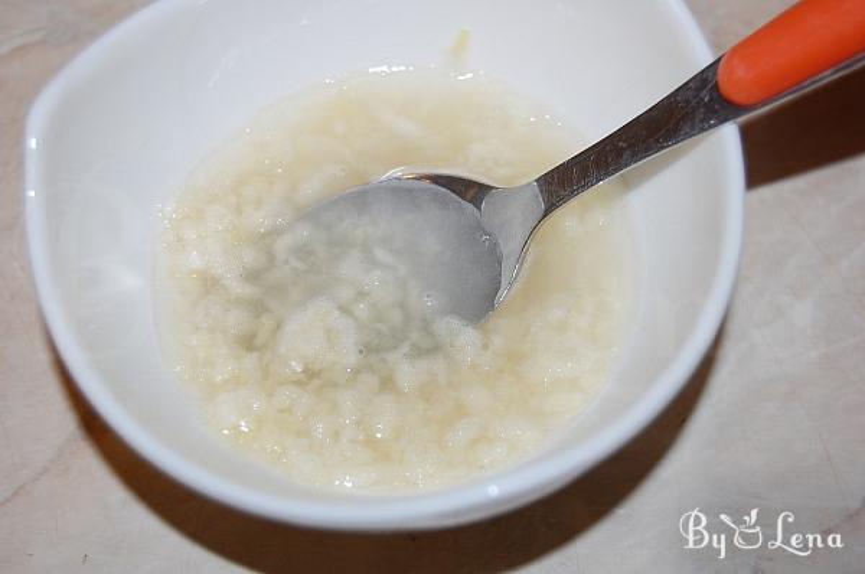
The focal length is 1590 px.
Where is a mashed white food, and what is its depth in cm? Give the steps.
Position in the image: (364, 316)
Edges: (165, 268), (623, 320)
Apparent size = sqrt((623 - 165)^2 + (320 - 268)^2) = 461 px
Real size: about 8.2 cm
Depth = focal length * real size / apparent size = 1590 * 8.2 / 461 = 28.3 cm
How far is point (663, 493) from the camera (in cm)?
27.1
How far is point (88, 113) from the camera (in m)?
0.27
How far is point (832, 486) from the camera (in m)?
0.27
